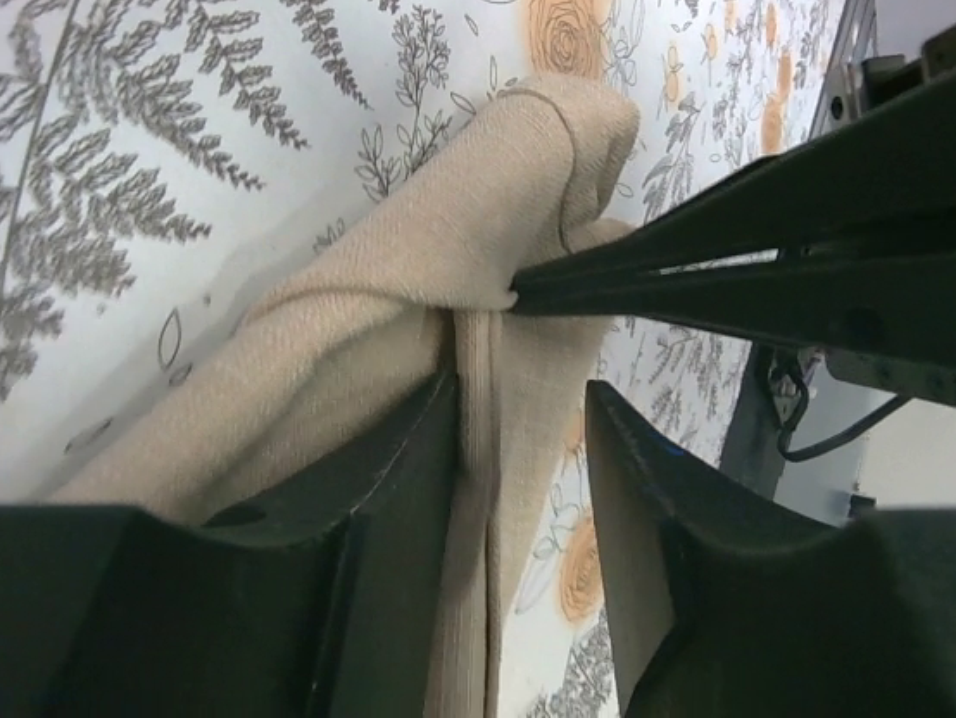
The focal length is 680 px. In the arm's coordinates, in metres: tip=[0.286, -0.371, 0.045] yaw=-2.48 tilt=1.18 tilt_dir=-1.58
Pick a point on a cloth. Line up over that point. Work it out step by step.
Cloth: pixel (325, 354)
Going straight down, the gripper lands at: (502, 389)
Gap right in the picture: about -0.044 m
Gap up in the picture: about 0.013 m
Picture right, in the arm's axes = (cos(yaw), sin(yaw)) = (cos(-2.48), sin(-2.48)) = (-0.789, -0.614)
Picture up, in the arm's axes = (-sin(yaw), cos(yaw)) = (0.614, -0.789)
Move = gap right * picture right + gap up * picture up = -0.044 * (-0.789, -0.614) + 0.013 * (0.614, -0.789) = (0.043, 0.017) m
Goal = tip + move = (0.286, -0.371) + (0.043, 0.017) = (0.329, -0.354) m
Distance to move = sqrt(0.043^2 + 0.017^2) = 0.046 m
Lined up already (within 0.02 m)? 0.046 >= 0.02, so no
